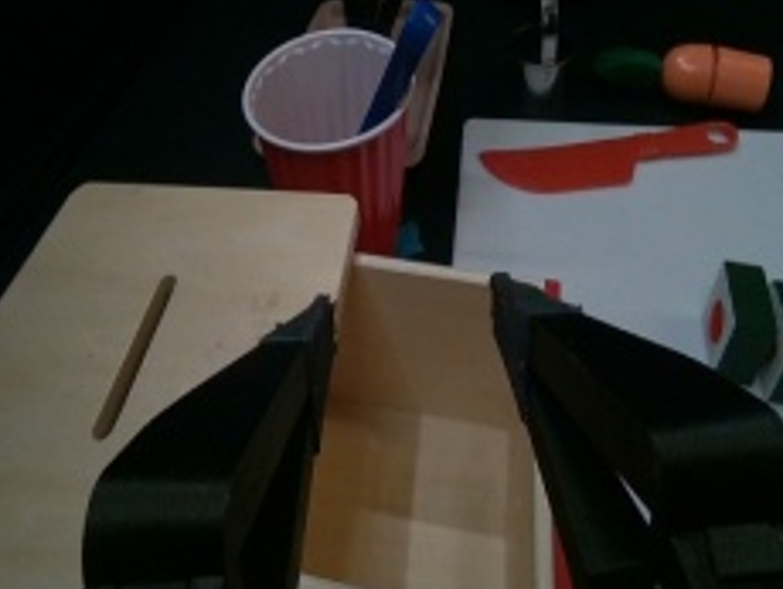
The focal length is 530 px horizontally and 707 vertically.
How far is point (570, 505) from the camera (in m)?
0.107
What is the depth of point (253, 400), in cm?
9.1
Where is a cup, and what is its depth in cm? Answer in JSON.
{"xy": [308, 100], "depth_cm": 32.4}
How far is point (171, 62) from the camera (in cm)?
51.2
